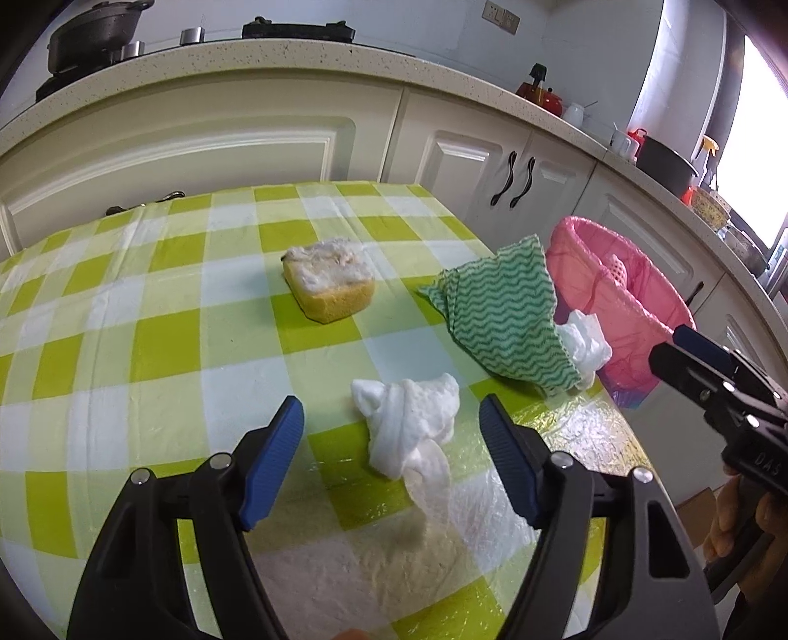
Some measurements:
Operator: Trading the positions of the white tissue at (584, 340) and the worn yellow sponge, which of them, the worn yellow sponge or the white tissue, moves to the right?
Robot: the worn yellow sponge
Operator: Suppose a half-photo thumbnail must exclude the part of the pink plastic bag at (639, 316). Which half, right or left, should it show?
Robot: left
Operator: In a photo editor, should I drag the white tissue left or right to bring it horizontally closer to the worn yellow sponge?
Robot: left
